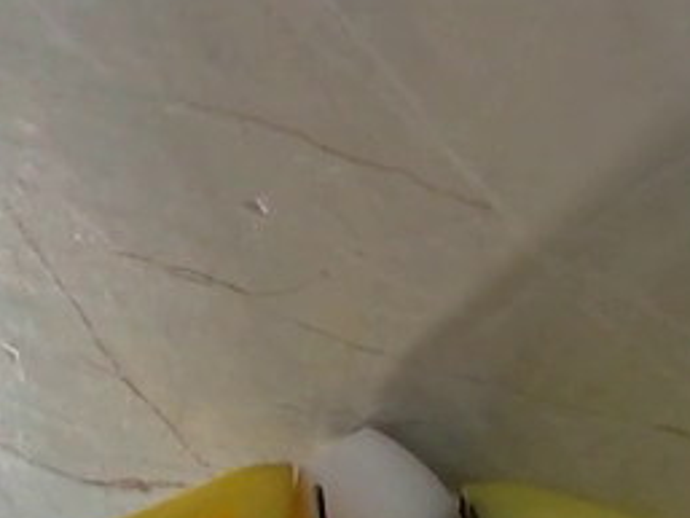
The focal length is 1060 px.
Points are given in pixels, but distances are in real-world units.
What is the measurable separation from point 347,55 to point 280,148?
1.0 cm

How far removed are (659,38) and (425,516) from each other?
0.043 meters

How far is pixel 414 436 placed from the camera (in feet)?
0.299

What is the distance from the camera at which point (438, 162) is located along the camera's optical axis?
7.3cm

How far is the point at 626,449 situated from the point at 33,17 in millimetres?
56

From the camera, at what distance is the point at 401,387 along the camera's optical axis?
0.288 feet

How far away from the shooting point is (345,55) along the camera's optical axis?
70 millimetres

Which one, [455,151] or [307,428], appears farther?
[307,428]

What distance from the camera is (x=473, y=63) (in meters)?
0.067

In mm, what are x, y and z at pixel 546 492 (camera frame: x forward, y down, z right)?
(87, 18, 16)

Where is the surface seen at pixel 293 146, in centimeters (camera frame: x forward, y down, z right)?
(7.6, -0.8, -0.4)

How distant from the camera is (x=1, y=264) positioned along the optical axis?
0.313 feet

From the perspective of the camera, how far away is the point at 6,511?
0.400 ft

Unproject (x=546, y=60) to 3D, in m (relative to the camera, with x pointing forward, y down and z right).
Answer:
(0.065, -0.013, 0.013)

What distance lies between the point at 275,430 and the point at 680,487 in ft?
0.114

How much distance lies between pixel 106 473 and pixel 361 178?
0.166ft

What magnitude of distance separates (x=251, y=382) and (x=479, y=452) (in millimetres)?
20

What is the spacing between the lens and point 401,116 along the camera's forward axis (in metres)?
0.072

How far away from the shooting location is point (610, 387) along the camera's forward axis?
0.081 meters
